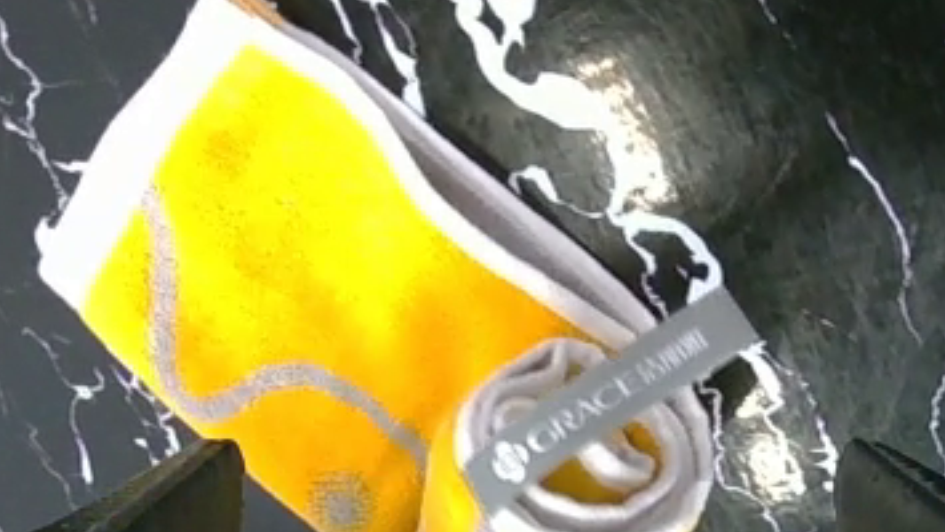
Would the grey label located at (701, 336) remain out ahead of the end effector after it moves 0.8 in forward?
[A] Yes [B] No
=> A
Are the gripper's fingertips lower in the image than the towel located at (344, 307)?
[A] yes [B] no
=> A
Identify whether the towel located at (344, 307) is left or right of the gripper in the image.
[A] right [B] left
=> B
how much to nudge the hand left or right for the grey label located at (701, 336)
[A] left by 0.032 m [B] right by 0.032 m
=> B
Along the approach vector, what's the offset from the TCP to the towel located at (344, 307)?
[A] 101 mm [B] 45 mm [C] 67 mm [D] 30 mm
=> A
